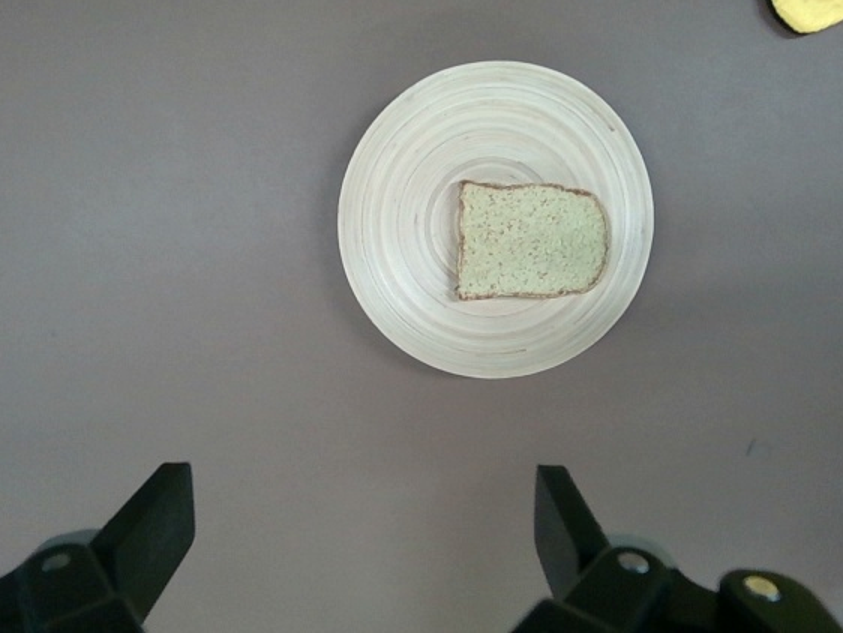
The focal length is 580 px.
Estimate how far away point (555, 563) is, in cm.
13.1
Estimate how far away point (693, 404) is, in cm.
61.2
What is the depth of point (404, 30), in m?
0.576
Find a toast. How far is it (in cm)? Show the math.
Location: (531, 240)
Opposite edges: (460, 241), (608, 244)
Size in the image = sqrt((608 - 460)^2 + (244 - 241)^2) = 148 px
True size ≈ 14.1 cm
Depth = focal length * true size / size in the image = 580 * 14.1 / 148 = 55.3 cm
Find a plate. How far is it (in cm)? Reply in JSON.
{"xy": [411, 213], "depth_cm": 57.5}
